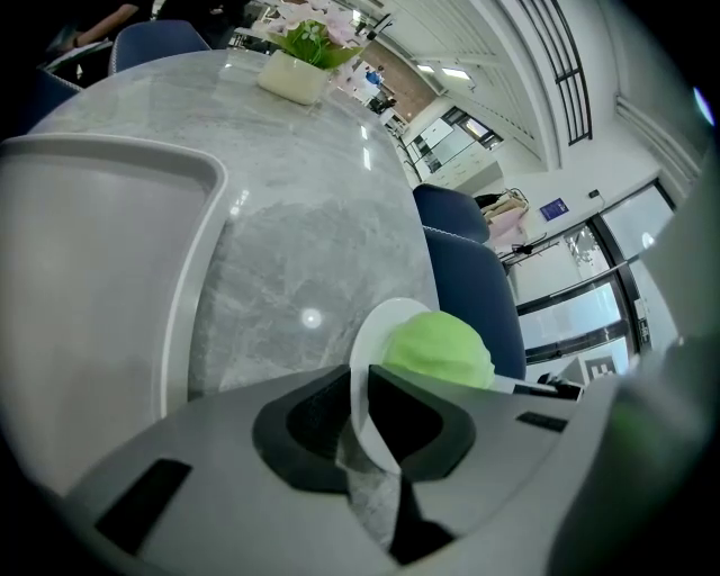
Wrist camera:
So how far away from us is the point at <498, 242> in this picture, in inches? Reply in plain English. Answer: The estimated depth of the point at <498, 242> from the camera is 89.3 inches.
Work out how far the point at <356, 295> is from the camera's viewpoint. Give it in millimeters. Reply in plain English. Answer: From the viewpoint of this photo, the point at <356, 295> is 148 millimeters away.
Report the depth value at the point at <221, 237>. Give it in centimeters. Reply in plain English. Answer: The distance from the camera to the point at <221, 237> is 9.3 centimeters.
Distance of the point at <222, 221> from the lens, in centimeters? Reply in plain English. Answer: Seen from the camera, the point at <222, 221> lies at a depth of 8.3 centimeters.
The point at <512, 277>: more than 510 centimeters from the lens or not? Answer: No.
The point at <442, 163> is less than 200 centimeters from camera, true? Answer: No.
